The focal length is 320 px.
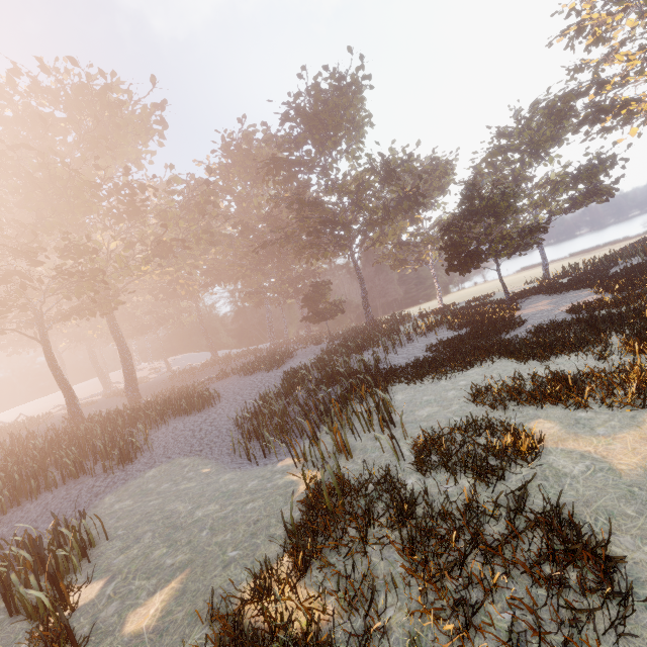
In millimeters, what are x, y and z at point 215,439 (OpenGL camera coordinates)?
(-5538, -5954, -16641)

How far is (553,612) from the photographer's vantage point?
3.70m

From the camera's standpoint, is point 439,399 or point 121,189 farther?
point 121,189

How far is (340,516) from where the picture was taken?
20.5ft

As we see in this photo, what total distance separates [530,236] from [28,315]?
41377mm

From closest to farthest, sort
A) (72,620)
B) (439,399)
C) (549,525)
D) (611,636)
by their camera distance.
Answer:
(611,636) → (549,525) → (72,620) → (439,399)

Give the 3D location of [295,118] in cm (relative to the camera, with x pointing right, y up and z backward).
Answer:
(-273, 2013, -3181)

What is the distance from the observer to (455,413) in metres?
9.43

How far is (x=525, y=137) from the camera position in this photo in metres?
36.8

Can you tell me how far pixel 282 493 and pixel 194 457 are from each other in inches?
328

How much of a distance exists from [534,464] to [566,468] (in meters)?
0.52

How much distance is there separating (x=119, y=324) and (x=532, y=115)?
207 feet

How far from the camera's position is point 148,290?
5494 cm

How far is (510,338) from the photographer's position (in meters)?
15.0

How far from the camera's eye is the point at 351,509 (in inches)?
265

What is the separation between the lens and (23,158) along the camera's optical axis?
23297mm

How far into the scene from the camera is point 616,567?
12.0 ft

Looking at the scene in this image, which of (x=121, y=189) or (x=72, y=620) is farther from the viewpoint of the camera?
(x=121, y=189)

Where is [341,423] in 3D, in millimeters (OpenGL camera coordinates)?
(625, -3516, -11422)

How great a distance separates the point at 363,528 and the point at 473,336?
13733 millimetres

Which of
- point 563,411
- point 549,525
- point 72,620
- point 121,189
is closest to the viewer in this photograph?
point 549,525

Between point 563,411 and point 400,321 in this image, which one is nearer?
point 563,411

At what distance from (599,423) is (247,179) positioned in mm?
52627
